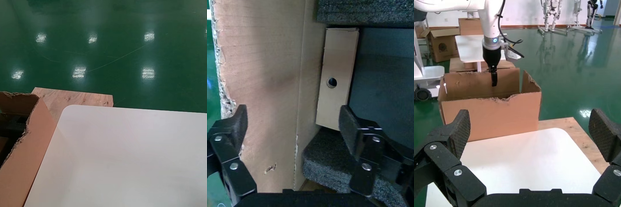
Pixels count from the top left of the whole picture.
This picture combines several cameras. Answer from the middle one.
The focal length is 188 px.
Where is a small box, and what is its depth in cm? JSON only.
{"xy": [337, 73], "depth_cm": 31.6}
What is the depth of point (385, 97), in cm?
29.3
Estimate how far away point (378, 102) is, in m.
0.302
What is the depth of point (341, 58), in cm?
30.3
